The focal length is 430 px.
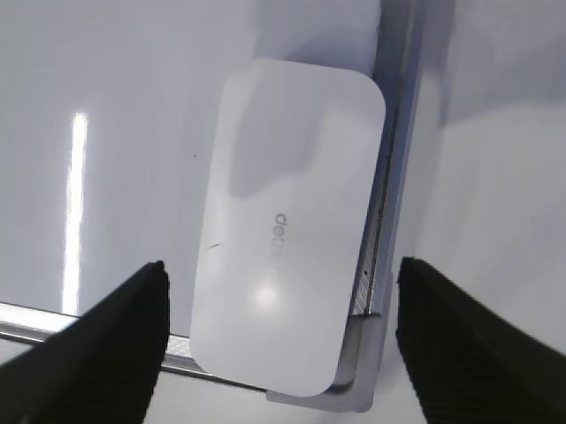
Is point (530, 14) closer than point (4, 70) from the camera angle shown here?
Yes

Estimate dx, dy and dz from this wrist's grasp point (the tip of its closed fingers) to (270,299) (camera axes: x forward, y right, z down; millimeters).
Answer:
(42, -4, 14)

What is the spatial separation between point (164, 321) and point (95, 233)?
0.11 meters

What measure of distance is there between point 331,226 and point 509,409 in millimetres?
93

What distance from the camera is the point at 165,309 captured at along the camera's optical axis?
0.12m

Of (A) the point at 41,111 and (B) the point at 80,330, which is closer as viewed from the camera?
(B) the point at 80,330

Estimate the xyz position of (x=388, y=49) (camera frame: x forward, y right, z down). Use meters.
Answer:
(0.171, 0.041, -0.057)

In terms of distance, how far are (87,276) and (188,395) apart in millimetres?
78

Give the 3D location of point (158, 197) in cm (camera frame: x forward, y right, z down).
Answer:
(20.4, -5.9, 0.1)

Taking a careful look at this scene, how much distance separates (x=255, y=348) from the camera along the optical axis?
16.9 centimetres

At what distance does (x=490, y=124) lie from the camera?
0.18 m

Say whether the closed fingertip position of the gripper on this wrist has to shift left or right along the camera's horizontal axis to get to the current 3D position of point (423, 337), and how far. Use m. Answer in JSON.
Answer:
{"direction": "right", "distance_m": 0.033}

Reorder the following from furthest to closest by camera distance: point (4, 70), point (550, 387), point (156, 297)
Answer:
1. point (4, 70)
2. point (156, 297)
3. point (550, 387)

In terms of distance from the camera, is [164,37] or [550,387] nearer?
[550,387]

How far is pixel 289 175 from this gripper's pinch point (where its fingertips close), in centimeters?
4.8

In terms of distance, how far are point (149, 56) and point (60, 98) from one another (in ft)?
0.16

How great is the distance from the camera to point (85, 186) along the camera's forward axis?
0.21 m

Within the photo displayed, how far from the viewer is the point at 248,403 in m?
0.22

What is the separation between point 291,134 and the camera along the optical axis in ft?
0.51

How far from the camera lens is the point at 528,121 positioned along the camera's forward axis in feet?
0.59

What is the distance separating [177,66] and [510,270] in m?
0.17

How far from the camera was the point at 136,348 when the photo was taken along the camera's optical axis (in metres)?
0.10

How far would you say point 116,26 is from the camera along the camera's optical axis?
0.20m

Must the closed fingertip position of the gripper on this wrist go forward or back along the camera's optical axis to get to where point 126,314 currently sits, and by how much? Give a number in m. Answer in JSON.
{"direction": "back", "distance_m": 0.031}

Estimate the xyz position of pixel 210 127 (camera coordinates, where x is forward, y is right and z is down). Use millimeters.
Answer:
(195, -34, -31)

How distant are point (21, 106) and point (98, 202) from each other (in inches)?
2.32

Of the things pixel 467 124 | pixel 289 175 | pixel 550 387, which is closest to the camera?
pixel 550 387
